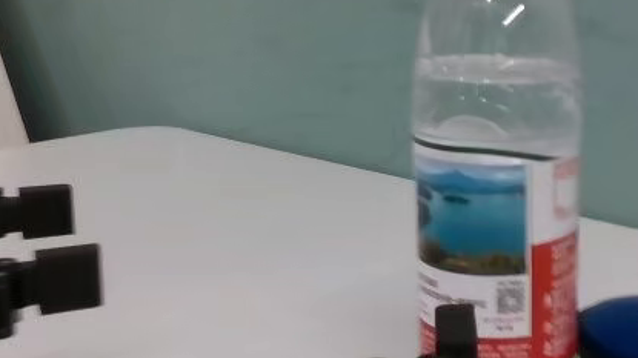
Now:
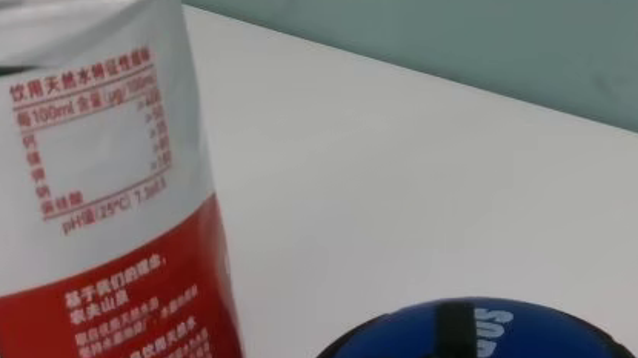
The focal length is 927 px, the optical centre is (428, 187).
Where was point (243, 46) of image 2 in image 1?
[360, 183]
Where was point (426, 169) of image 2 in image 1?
hidden
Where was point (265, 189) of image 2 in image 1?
hidden
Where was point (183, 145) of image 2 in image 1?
[576, 194]
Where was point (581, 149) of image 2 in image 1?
[635, 245]
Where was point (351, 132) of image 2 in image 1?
hidden
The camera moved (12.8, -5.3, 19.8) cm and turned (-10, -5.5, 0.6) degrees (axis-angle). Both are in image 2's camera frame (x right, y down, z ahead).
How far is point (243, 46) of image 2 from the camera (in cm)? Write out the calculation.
Match in image 1: (360, 183)
Lens distortion: small
With the camera's turn undone = (360, 183) rotated by (10, 5.5, -0.6) degrees = (448, 20)
Shift in x = 448 - 243 = 205 px
Pixels from centre = 448 - 428 = 20 px
Depth = (focal length * move right - pixels from centre * move ahead) / shift = (927 * 12.8 - 20 * 19.8) / 205 = (11865.6 - 396) / 205 = 11469.6 / 205 = 55.9 cm
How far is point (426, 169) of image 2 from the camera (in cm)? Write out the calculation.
Match in image 1: hidden, so can't triangulate
Estimated depth: about 38.6 cm
